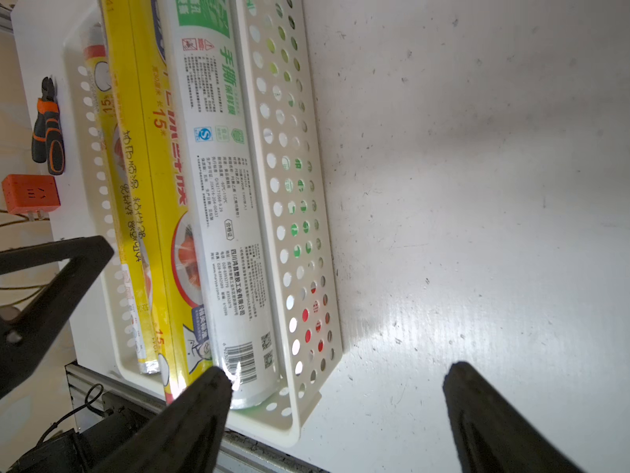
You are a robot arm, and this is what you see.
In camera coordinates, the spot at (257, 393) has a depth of 0.190 m.
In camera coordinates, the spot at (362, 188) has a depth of 0.213 m.
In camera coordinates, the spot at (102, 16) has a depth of 0.181 m.
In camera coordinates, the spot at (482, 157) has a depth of 0.168 m.
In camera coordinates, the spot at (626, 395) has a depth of 0.146 m.
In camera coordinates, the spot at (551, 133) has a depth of 0.149 m.
